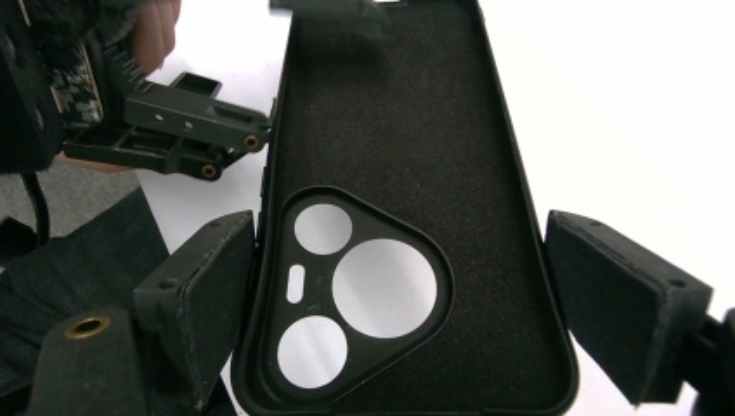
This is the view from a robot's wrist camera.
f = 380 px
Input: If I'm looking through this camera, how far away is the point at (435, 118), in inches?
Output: 5.8 inches
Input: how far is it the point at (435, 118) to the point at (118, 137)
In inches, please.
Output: 4.7 inches
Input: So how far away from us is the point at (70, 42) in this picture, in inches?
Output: 4.6 inches
